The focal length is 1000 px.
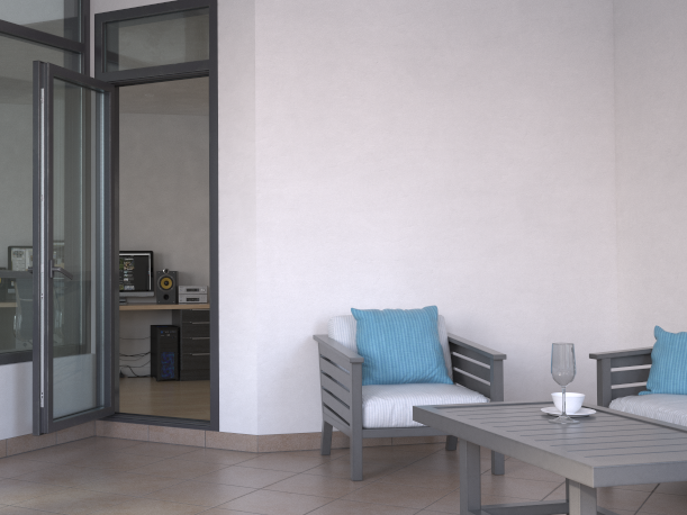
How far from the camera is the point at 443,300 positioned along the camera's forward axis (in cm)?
591

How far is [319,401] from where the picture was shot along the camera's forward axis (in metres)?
5.65

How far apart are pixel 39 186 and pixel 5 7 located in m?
1.06

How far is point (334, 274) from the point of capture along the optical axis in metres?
5.69

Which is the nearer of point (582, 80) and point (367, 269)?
point (367, 269)

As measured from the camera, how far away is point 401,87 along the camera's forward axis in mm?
5833

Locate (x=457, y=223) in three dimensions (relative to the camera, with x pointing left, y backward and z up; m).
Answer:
(-0.66, -5.94, 0.20)

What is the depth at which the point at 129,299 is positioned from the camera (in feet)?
33.0

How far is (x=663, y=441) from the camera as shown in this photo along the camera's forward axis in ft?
11.0

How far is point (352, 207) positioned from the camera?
5727mm

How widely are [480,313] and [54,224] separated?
8.28ft

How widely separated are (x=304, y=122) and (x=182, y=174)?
4850 mm

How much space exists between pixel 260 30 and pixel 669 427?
10.3 feet

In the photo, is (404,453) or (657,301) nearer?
(404,453)

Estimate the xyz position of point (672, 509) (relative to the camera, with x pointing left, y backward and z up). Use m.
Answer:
(-1.39, -4.37, -1.07)

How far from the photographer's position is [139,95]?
8.99 metres

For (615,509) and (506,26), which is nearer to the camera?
(615,509)

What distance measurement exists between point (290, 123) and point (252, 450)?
1842 millimetres

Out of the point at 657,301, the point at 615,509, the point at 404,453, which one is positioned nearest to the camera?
the point at 615,509

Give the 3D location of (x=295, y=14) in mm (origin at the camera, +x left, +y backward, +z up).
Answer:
(274, -5619, 1380)

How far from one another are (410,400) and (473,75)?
211cm

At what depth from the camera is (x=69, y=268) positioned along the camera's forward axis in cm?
554

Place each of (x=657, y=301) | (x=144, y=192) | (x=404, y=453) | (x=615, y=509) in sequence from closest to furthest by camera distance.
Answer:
(x=615, y=509), (x=404, y=453), (x=657, y=301), (x=144, y=192)
